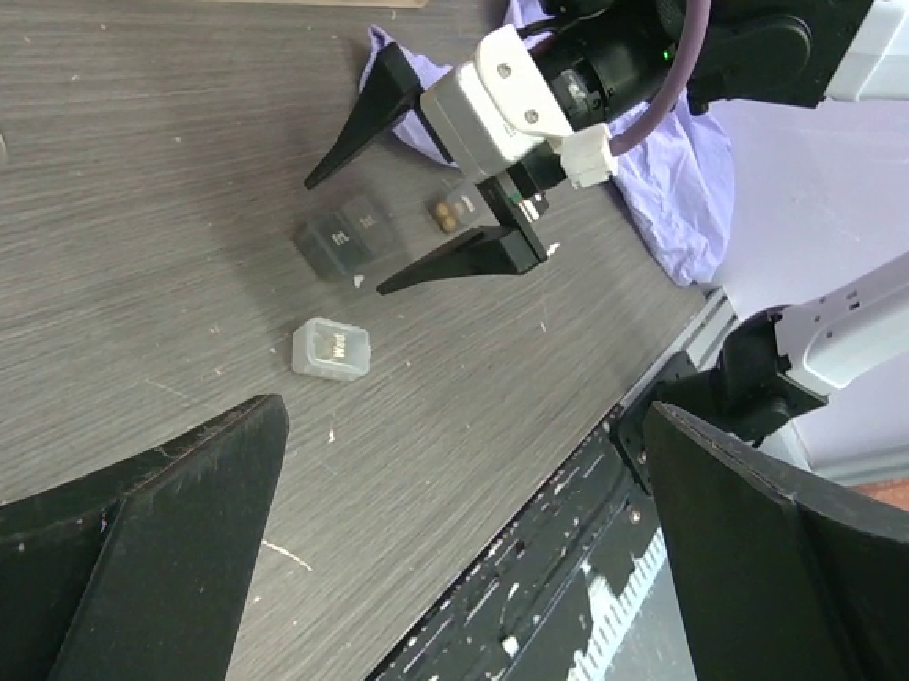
### Work out how far the gripper fingertips are from the dark tubs at (342, 241). Tell me briefly.
Looks like 25 centimetres.

